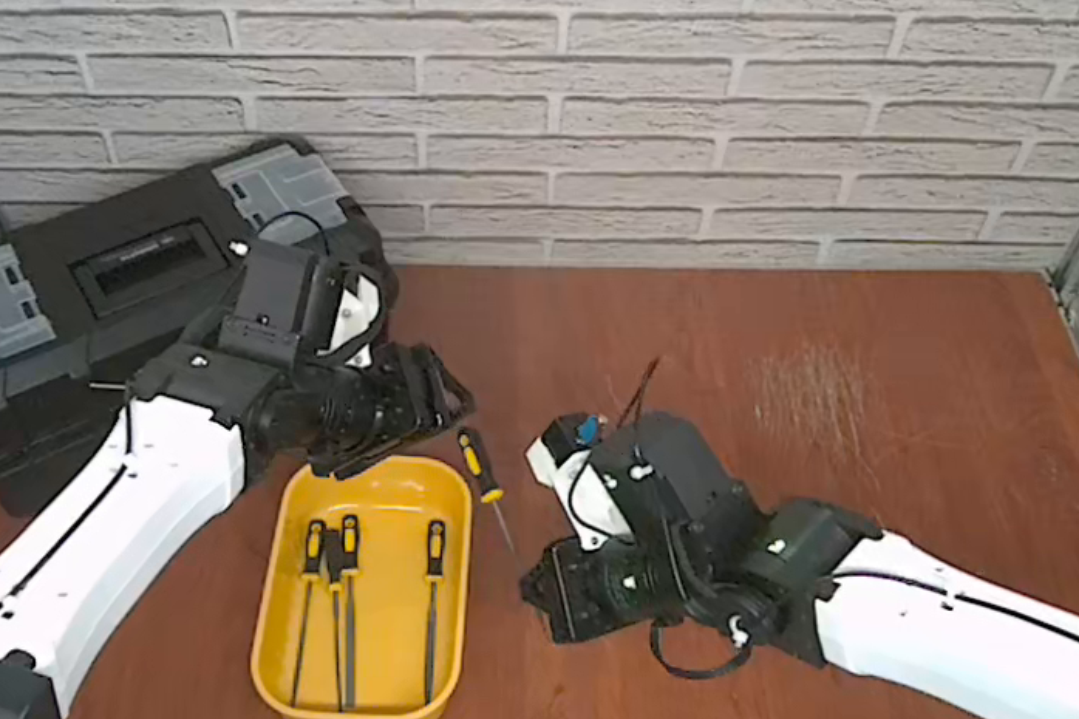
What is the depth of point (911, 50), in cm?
106.2
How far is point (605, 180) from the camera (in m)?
1.178
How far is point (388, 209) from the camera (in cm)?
121.5
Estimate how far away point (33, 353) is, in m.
0.929
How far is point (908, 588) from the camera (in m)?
0.558
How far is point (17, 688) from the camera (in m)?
0.445
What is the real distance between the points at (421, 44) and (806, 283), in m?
0.494
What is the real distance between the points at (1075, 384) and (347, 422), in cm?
80.8
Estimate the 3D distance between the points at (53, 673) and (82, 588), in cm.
4.2
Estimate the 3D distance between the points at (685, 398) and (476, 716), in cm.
40.0
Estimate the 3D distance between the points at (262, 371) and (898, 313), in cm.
80.9
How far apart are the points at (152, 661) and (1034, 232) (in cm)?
101.4
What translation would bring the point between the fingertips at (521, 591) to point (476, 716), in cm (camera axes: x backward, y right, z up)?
-8.4, -3.4, -11.8
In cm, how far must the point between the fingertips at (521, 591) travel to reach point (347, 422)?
19.7
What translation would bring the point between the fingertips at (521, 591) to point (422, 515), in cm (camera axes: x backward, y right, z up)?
-19.6, -8.4, 3.3
